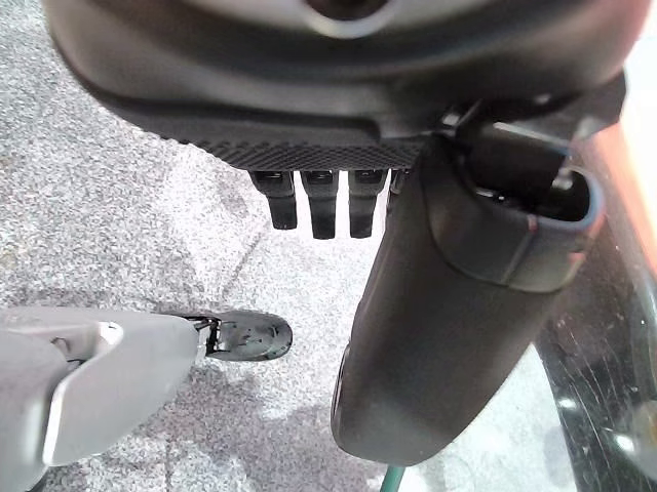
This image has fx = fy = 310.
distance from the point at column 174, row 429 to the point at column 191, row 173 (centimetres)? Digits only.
35

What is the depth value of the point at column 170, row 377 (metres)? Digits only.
0.23

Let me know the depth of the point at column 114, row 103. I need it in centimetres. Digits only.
5

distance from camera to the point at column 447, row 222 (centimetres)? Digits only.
5

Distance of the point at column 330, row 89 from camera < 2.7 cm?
No

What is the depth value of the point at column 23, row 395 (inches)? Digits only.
5

